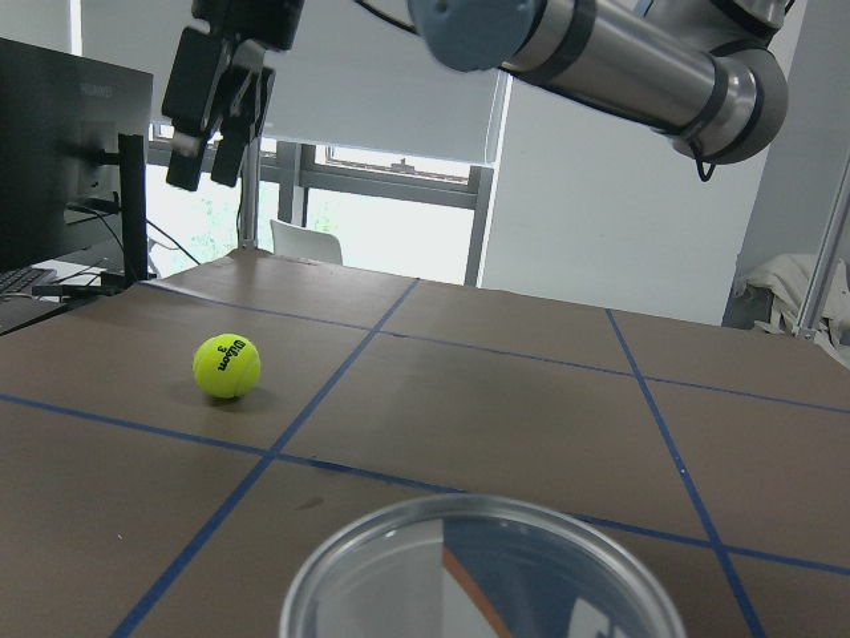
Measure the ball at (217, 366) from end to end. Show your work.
Real size ~ 6.8 cm
Edge pixels: (193, 366), (260, 366)
Apparent size = 260 - 193 = 67 px
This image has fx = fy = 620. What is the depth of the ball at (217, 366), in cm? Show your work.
Distance from the camera = focal length * real size / apparent size = 620 * 6.8 / 67 = 62.9 cm
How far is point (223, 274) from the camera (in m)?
1.138
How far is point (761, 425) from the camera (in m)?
0.788
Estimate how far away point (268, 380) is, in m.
0.722
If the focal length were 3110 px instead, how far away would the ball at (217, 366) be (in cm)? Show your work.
Distance from the camera = focal length * real size / apparent size = 3110 * 6.8 / 67 = 315.6 cm
